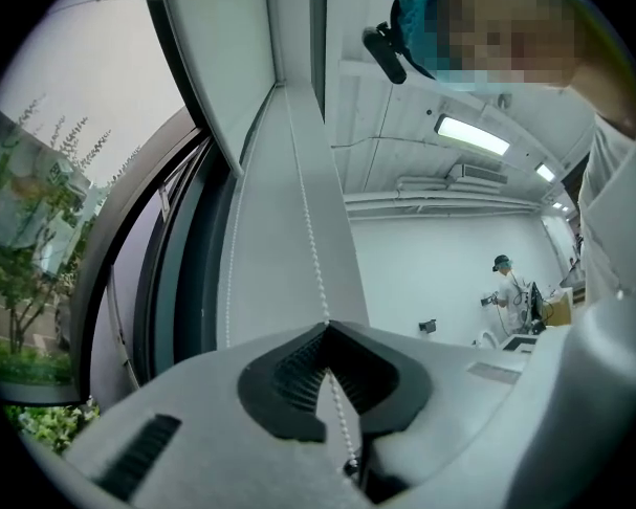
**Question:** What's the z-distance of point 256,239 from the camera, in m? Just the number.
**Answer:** 0.260

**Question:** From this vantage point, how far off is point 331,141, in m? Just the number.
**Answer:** 1.151

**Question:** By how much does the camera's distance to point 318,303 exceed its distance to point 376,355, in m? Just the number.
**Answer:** 0.157

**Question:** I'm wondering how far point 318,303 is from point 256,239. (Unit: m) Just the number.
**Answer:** 0.148

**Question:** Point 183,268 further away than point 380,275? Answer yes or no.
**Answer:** No

